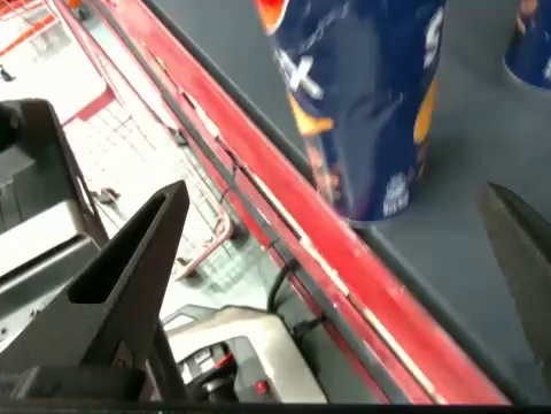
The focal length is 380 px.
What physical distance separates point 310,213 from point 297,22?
157 millimetres

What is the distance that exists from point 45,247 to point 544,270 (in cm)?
42.8

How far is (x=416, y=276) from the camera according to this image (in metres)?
0.202

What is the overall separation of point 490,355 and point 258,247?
99.7cm

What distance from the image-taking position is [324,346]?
3.375ft

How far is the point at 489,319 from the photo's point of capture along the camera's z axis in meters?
0.184

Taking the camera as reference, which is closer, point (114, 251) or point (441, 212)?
point (114, 251)

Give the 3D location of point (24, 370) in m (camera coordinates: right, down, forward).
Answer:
(-0.043, 0.028, 0.068)

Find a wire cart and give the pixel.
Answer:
[200,219]

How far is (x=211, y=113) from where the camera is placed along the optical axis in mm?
340

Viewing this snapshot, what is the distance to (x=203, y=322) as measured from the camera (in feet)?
3.009

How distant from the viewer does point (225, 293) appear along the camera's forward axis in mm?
1133

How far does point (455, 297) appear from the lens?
7.59 inches

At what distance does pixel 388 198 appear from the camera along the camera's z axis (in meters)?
0.195

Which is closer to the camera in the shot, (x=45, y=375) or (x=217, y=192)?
(x=45, y=375)

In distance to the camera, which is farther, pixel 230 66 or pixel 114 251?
pixel 230 66

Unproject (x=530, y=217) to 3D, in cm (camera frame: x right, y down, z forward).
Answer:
(6.8, 0.3, 9.5)

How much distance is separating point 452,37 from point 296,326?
80.5 cm
